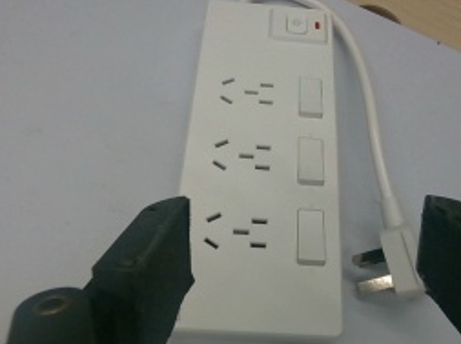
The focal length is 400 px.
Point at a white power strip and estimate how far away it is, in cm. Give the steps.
Location: (265, 173)
Edges: (183, 165), (338, 171)
Size in pixels = √((338 - 183)² + (171 - 165)²) = 155 px
Physical size ≈ 8.3 cm
Depth = focal length × physical size / size in pixels = 400 × 8.3 / 155 = 21.4 cm
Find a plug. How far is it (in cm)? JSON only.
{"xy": [401, 264], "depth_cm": 19.1}
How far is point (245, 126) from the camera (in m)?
0.22
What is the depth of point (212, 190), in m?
0.21
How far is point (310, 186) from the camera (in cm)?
21.2
